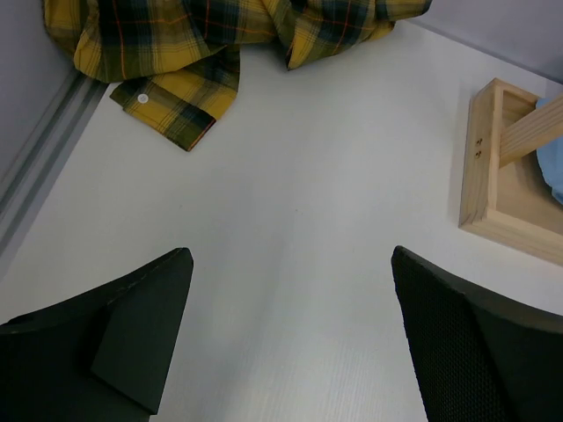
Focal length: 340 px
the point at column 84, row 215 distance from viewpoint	37 centimeters
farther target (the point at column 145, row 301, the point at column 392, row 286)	The point at column 392, row 286
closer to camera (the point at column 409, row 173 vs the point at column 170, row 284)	The point at column 170, row 284
